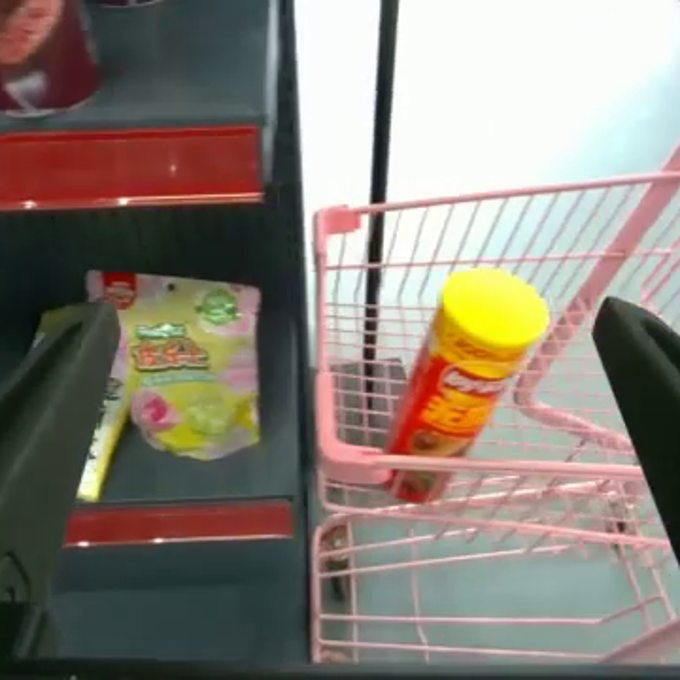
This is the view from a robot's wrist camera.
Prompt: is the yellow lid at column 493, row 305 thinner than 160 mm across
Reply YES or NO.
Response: YES.

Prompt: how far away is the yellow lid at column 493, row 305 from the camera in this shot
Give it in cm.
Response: The camera is 41.0 cm from the yellow lid at column 493, row 305.

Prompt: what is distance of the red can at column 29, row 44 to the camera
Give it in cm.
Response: That's 31.5 cm.

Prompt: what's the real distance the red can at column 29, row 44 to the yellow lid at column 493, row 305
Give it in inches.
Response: They're about 12.2 in apart.

